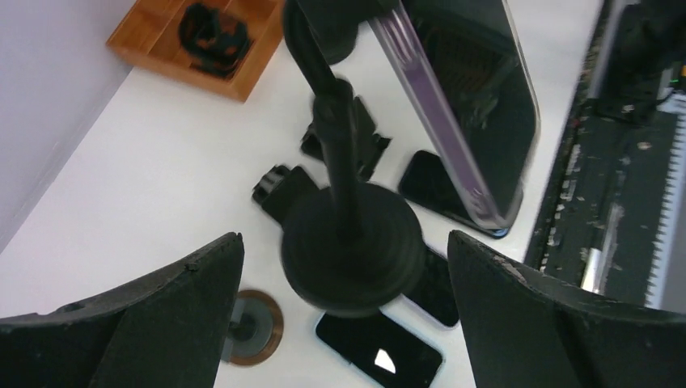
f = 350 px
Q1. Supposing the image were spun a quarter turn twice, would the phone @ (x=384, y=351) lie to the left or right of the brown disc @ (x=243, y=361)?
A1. left

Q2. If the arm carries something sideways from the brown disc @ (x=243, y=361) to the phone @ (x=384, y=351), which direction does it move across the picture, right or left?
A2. right

